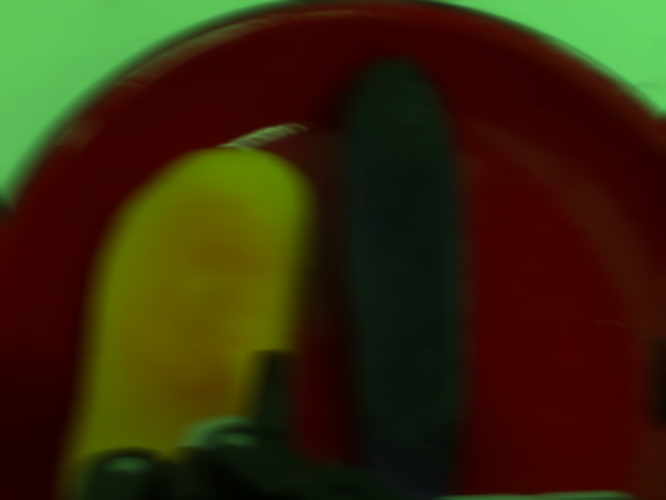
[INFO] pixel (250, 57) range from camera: 27.0 cm
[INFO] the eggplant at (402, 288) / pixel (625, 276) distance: 8.4 cm
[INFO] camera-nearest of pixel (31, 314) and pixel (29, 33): pixel (31, 314)
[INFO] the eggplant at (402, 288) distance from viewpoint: 23.7 cm
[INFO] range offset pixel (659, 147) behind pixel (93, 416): 4.0 cm
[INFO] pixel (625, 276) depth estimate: 27.2 cm
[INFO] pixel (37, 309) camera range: 25.0 cm
